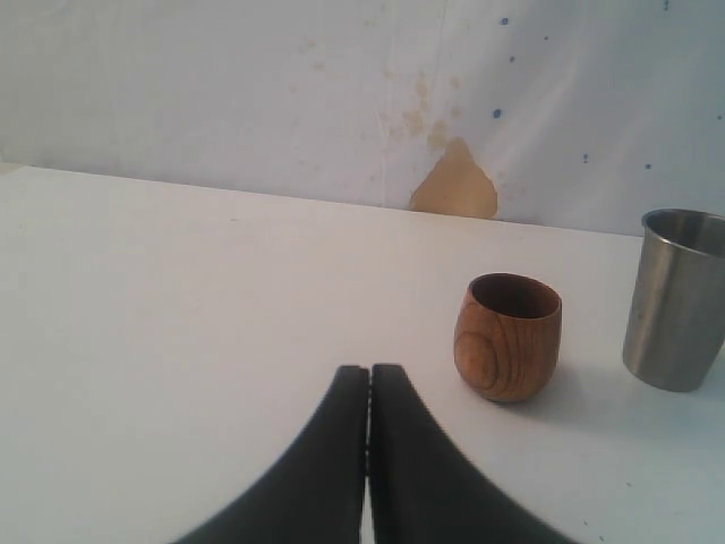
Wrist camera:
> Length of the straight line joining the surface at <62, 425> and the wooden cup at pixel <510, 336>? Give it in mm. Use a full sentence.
Taking depth into account, the surface at <62, 425> and the wooden cup at pixel <510, 336> are 249 mm apart.
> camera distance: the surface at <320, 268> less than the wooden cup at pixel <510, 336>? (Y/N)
N
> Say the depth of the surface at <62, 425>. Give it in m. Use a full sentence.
The surface at <62, 425> appears at a camera distance of 0.308 m.
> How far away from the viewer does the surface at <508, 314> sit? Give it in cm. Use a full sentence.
Relative to the camera, the surface at <508, 314> sits at a depth of 35.9 cm.
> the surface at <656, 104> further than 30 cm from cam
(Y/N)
Y
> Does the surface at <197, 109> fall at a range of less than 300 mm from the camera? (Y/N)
N
